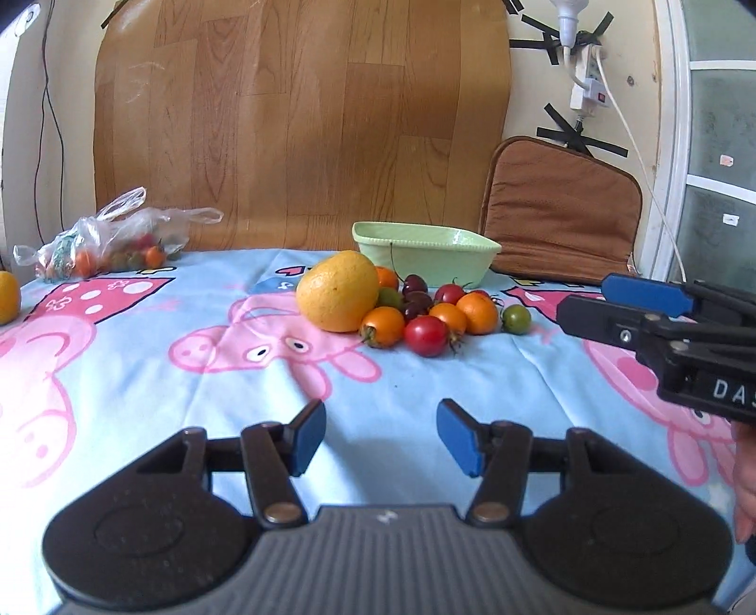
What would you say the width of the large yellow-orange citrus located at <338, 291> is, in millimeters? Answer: 54 millimeters
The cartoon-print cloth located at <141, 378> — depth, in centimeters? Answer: 19.4 centimeters
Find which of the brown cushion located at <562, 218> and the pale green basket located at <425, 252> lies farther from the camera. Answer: the brown cushion
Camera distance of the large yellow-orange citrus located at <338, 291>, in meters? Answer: 0.250 meters
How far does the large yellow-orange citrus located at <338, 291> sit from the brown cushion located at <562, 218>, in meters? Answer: 0.524 meters
